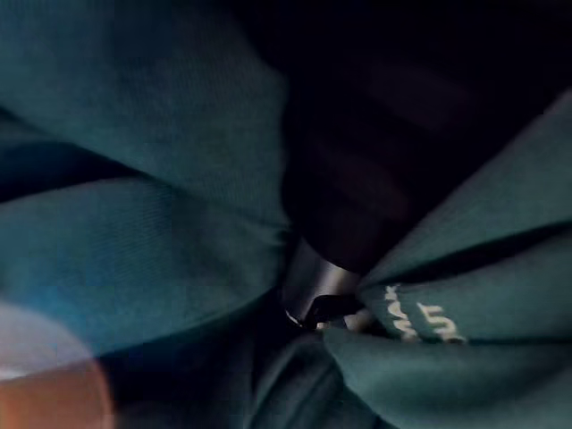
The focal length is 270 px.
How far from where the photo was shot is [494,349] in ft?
0.17

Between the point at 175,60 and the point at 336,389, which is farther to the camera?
the point at 336,389

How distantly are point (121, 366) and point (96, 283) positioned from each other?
2.3cm

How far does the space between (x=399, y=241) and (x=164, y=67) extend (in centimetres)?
6.4

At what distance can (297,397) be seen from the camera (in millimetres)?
74

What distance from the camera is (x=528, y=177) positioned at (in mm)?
45

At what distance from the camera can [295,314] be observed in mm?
83

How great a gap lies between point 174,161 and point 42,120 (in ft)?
0.10

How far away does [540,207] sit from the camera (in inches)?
1.76

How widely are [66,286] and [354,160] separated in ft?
0.24

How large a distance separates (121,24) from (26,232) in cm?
5.2

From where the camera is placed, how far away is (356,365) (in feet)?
0.22

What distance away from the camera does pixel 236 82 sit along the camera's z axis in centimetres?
6.2

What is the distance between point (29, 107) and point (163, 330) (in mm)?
60

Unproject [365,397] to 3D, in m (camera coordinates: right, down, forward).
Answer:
(0.019, 0.046, 0.069)

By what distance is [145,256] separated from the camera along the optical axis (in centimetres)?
6.5

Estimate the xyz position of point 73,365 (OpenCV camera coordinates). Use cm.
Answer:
(-5.4, 3.5, 6.5)

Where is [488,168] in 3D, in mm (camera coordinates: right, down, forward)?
(35, -10, 49)

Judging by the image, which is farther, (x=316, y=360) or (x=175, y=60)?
(x=316, y=360)

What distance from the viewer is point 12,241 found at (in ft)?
0.20
